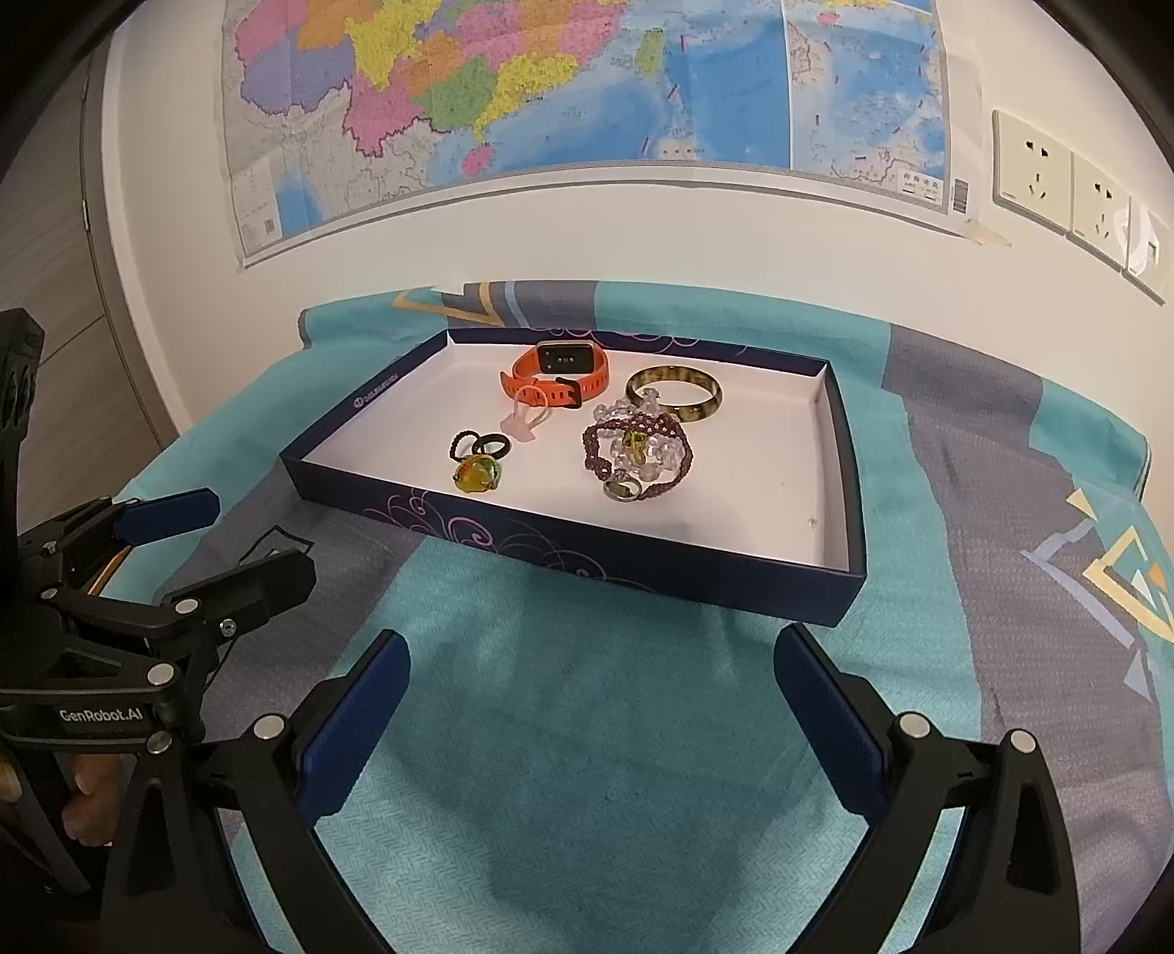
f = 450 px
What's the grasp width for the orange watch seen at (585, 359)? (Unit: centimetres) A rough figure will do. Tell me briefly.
7 cm wide.

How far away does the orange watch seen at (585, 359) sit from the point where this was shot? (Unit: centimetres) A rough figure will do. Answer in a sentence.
The camera is 31 cm from the orange watch seen at (585, 359).

